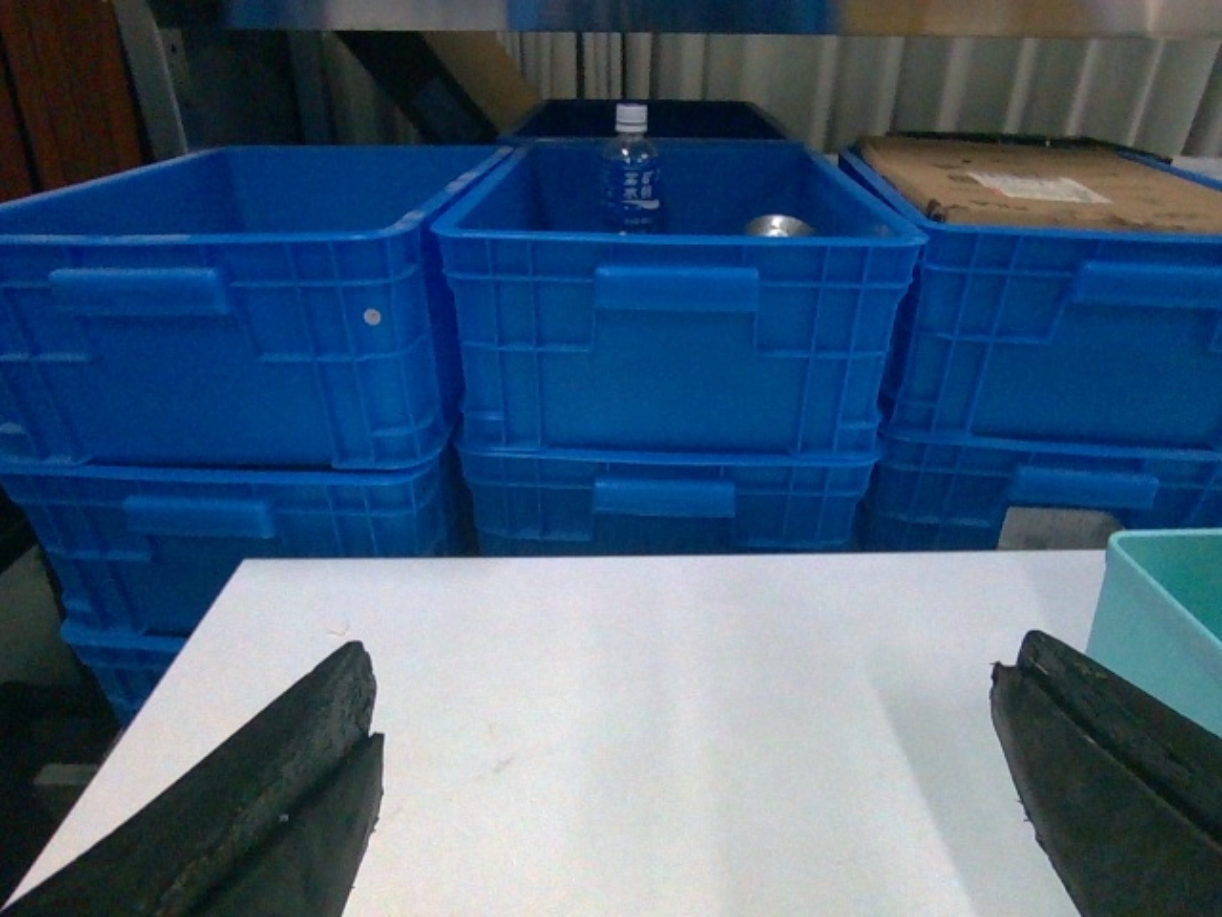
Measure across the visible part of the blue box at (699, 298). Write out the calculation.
Actual span ≈ 28.8 cm
Endpoints: (457, 298), (898, 298)
Apparent span = 898 - 457 = 441 px
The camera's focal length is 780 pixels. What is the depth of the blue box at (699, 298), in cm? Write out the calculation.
Distance = focal length × actual span / apparent span = 780 × 28.8 / 441 = 50.9 cm
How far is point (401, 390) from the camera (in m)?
0.504
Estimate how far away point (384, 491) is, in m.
0.530
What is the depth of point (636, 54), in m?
1.785
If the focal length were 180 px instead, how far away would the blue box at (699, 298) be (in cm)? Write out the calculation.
Distance = focal length × actual span / apparent span = 180 × 28.8 / 441 = 11.8 cm
